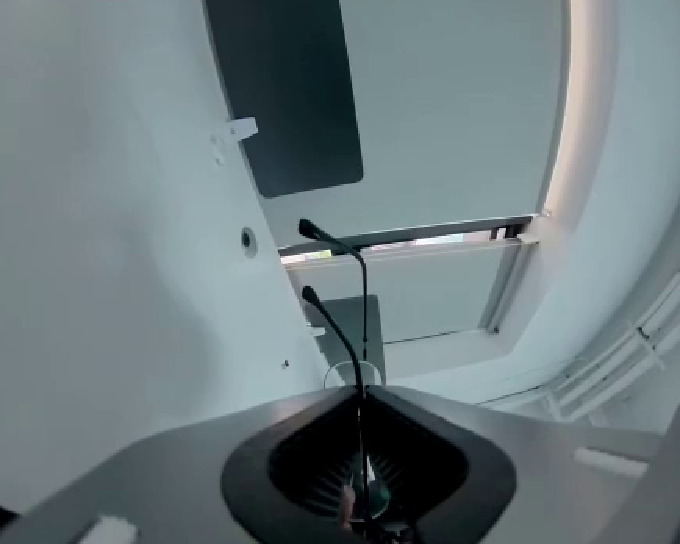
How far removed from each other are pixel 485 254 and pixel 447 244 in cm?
19.1

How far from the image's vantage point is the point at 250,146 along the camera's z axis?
1.492 ft

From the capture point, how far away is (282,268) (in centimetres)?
66.8

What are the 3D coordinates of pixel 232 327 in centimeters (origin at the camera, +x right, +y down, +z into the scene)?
(-18.5, 9.3, 38.2)

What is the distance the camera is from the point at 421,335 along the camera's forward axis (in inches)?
55.26

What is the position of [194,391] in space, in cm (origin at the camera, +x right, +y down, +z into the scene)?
(-19.2, 15.3, 26.5)

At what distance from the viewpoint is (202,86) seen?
1.071ft

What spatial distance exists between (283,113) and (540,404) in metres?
3.412

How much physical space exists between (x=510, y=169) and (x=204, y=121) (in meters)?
0.892

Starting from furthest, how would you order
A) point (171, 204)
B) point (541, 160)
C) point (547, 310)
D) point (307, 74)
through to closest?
point (547, 310)
point (541, 160)
point (307, 74)
point (171, 204)

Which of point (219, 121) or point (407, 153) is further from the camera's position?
point (407, 153)

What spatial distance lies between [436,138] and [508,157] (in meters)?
0.279

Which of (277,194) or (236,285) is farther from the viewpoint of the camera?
(277,194)

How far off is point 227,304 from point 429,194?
0.690 m

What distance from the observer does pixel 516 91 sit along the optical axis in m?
0.495

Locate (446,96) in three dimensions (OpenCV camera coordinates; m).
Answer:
(0.288, -0.504, 0.535)

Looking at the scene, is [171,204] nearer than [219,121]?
Yes

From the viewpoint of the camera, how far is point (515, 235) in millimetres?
948

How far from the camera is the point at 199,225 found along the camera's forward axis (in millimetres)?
329

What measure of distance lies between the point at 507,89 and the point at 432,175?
36.6cm

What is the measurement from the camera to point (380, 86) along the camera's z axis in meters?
0.533

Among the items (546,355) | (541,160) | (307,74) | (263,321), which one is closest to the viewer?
(307,74)

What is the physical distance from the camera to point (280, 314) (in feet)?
1.994
